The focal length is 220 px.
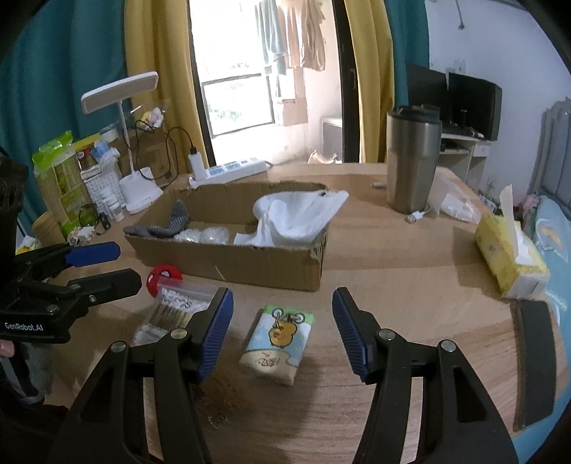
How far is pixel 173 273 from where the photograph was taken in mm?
241

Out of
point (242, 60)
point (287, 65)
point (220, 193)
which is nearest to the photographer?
point (220, 193)

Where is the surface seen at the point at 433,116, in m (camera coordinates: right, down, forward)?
(0.207, -0.161, 0.217)

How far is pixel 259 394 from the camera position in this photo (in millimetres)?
148

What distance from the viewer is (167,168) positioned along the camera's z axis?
0.55m

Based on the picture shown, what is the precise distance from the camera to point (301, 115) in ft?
7.51

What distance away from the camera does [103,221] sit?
39.9 cm

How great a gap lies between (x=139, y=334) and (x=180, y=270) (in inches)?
4.34

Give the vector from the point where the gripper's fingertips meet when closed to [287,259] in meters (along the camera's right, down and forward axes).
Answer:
(0.004, -0.013, 0.067)

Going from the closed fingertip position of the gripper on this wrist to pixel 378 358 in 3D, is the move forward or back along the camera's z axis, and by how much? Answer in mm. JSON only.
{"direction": "back", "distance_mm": 63}

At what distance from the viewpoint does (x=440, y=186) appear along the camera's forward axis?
0.28 meters

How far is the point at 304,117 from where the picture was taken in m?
2.32

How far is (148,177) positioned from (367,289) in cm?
53.4

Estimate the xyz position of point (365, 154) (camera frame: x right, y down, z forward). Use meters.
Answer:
(0.379, -0.360, 0.911)

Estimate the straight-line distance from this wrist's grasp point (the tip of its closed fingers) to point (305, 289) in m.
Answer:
0.10

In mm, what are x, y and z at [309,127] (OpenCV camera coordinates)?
(332, -1267, 2415)

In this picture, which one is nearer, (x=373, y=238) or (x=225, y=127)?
(x=373, y=238)

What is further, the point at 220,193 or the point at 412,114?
the point at 220,193

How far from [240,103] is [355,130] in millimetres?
1506

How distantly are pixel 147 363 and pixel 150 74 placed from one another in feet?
1.44

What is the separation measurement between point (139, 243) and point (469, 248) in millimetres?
460

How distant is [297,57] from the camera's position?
1326 millimetres

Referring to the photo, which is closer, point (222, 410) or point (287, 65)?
point (222, 410)

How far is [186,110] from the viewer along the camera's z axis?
0.55m

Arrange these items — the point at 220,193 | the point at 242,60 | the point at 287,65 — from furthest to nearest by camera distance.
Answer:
1. the point at 242,60
2. the point at 287,65
3. the point at 220,193

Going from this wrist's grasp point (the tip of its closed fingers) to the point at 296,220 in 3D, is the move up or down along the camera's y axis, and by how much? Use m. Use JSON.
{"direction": "up", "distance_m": 0.050}

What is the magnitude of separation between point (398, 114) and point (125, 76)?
2.647 feet
